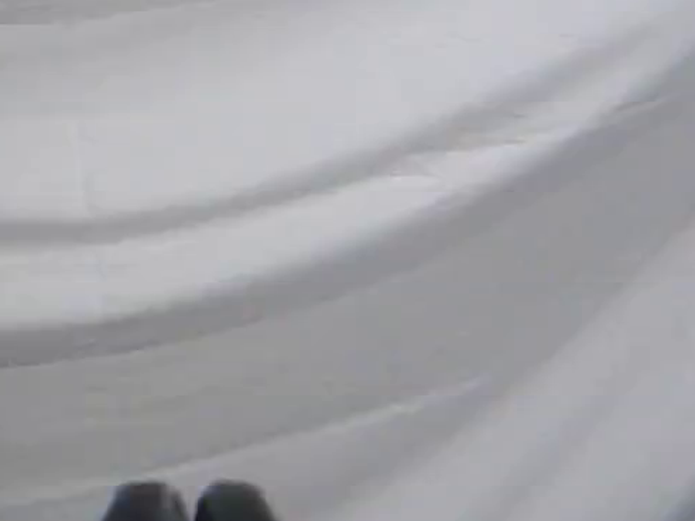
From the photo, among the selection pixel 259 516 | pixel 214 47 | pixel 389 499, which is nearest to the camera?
pixel 259 516

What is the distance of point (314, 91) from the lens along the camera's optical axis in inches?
43.88

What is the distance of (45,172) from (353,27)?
29.0 cm

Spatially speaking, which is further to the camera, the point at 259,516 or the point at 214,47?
the point at 214,47

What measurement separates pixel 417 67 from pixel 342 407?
0.33 m

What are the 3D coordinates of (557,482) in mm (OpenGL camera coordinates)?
(201, -215, -1287)

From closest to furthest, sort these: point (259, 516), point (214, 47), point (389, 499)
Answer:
point (259, 516) < point (214, 47) < point (389, 499)

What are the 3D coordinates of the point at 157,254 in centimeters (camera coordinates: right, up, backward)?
(-16.6, 0.5, -111.6)

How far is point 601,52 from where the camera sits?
1161 millimetres

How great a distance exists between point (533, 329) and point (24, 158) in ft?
1.65

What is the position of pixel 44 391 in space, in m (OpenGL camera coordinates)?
(-0.272, -0.119, -1.136)

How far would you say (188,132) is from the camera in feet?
3.58

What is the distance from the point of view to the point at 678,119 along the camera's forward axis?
3.983 ft

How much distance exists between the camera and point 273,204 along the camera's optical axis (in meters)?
1.13

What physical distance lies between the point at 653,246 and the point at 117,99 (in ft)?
1.72

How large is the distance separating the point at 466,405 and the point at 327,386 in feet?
0.46

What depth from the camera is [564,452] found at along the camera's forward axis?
1.28 meters

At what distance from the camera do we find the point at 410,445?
125.0 centimetres

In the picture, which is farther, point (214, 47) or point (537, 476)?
point (537, 476)

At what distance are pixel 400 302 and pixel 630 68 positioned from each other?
287 millimetres

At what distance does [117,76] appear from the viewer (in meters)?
1.08

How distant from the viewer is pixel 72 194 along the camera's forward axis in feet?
3.54
